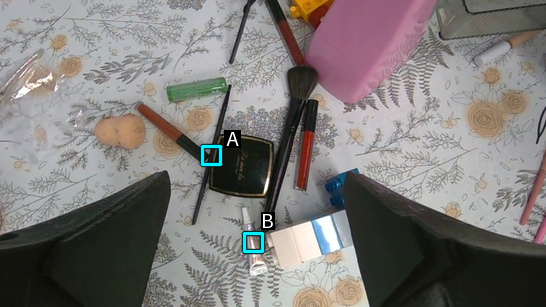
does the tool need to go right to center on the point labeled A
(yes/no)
No.
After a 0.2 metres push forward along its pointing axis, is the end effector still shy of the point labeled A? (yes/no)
No.
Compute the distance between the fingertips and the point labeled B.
0.214 metres.
